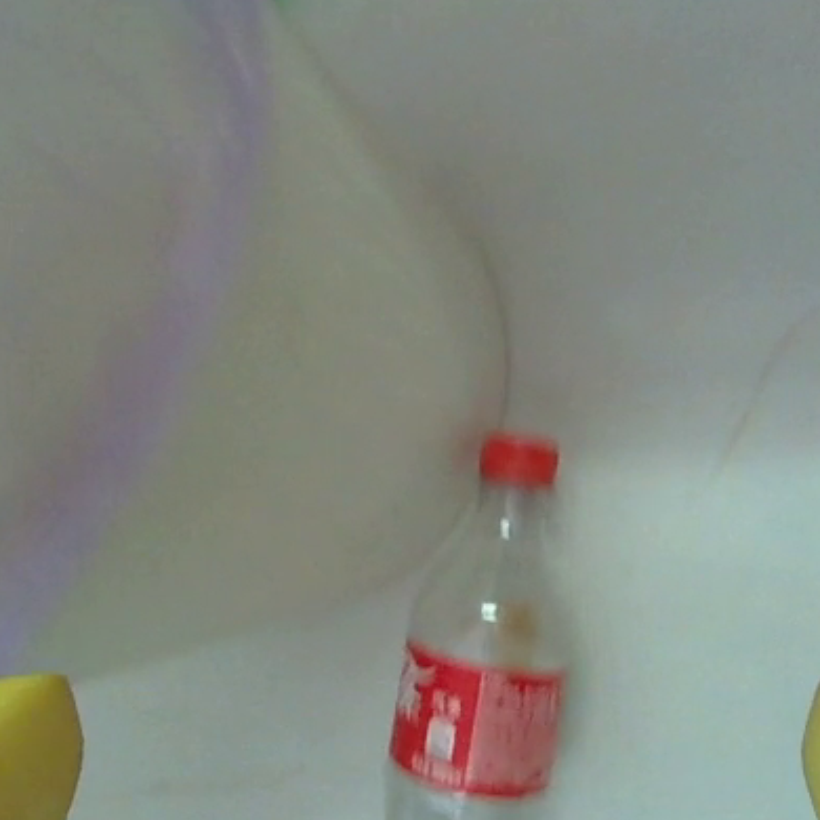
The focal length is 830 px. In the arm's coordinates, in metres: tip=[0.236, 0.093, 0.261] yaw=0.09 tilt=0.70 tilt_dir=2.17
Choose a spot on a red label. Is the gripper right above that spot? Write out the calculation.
Red label: pixel (474, 728)
Going straight down, the gripper lands at: (682, 590)
Offset right in the image ≈ -0.064 m
Offset up in the image ≈ -0.046 m
Image right, in the arm's axes = (cos(yaw), sin(yaw)) = (cos(0.09), sin(0.09)) = (0.996, 0.090)
Image up, in the arm's axes = (-sin(yaw), cos(yaw)) = (-0.090, 0.996)
Move = offset right · image right + offset up · image up = -0.064 · (0.996, 0.090) + (-0.046) · (-0.090, 0.996) = (-0.060, -0.052) m
Goal = tip + move = (0.236, 0.093) + (-0.060, -0.052) = (0.176, 0.041) m
Length of the move = √((-0.060)² + (-0.052)²) = 0.079 m
Lined up (within 0.02 m)? 0.079 ≥ 0.02, so no
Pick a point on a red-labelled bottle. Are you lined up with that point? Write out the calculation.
Red-labelled bottle: pixel (484, 665)
Going straight down, the gripper lands at: (682, 590)
Offset right in the image ≈ -0.061 m
Offset up in the image ≈ -0.025 m
Image right, in the arm's axes = (cos(yaw), sin(yaw)) = (cos(0.09), sin(0.09)) = (0.996, 0.090)
Image up, in the arm's axes = (-sin(yaw), cos(yaw)) = (-0.090, 0.996)
Move = offset right · image right + offset up · image up = -0.061 · (0.996, 0.090) + (-0.025) · (-0.090, 0.996) = (-0.059, -0.030) m
Goal = tip + move = (0.236, 0.093) + (-0.059, -0.030) = (0.177, 0.063) m
Length of the move = √((-0.059)² + (-0.030)²) = 0.066 m
Lined up (within 0.02 m)? 0.066 ≥ 0.02, so no
